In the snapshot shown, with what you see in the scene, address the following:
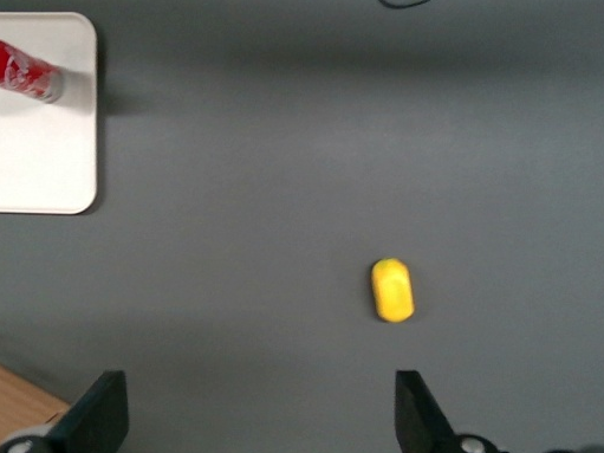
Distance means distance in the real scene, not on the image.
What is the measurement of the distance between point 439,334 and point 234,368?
0.28 meters

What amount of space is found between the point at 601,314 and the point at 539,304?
0.08 meters

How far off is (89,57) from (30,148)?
14.8 centimetres

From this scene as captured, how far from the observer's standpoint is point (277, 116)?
1.961 ft

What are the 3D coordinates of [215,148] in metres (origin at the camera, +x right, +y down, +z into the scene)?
(-0.115, -0.104, 0.601)

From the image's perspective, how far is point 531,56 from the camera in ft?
1.93

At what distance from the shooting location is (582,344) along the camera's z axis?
615mm

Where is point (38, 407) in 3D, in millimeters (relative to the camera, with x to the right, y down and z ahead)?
(-350, 241, 588)

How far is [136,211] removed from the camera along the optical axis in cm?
60.8

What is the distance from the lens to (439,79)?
1.944ft

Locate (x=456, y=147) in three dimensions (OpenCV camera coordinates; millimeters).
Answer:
(201, -103, 599)

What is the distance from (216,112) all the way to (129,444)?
1.563 ft

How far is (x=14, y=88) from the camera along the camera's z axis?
516 millimetres

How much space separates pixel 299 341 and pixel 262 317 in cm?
5.9

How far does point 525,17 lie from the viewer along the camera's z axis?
0.59m

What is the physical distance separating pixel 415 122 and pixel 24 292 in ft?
1.91

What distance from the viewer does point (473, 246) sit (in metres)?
0.61

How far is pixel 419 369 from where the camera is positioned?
61.9 centimetres
